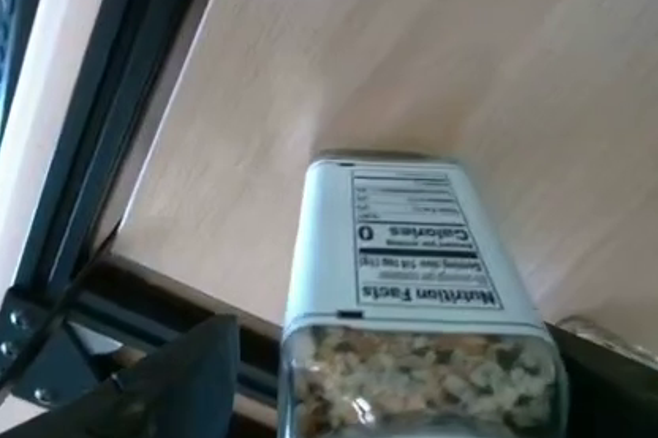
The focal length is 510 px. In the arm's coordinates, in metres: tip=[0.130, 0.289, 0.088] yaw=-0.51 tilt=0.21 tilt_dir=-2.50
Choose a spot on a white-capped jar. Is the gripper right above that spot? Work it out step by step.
White-capped jar: at (419, 354)
Going straight down, the gripper lands at: (368, 225)
Gap right in the image ≈ 0.006 m
Gap up in the image ≈ 0.022 m (measured parallel to the ground, though from here the point appears below the landing spot)
Image right, in the arm's axes = (cos(yaw), sin(yaw)) = (cos(-0.51), sin(-0.51)) = (0.873, -0.488)
Image up, in the arm's axes = (-sin(yaw), cos(yaw)) = (0.488, 0.873)
Move = gap right × image right + gap up × image up = 0.006 × (0.873, -0.488) + 0.022 × (0.488, 0.873) = (0.016, 0.016) m
Target = tip + move = (0.130, 0.289) + (0.016, 0.016) = (0.146, 0.305) m
Distance to move = √(0.016² + 0.016²) = 0.023 m
Lined up (within 0.02 m)? 0.023 ≥ 0.02, so no
